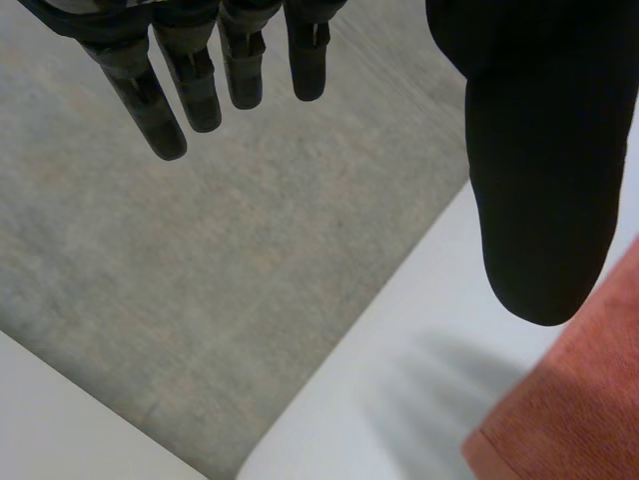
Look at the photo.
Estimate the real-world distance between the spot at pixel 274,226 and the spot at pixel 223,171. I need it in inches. Around 3.8 in
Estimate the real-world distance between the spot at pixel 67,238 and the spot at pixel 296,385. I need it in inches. Around 13.4 in
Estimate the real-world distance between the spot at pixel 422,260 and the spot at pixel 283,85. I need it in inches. Around 11.4 in
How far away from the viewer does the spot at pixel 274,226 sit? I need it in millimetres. Around 513 mm
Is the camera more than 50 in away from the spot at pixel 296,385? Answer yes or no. No
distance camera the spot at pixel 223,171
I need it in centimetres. Around 50.1 cm
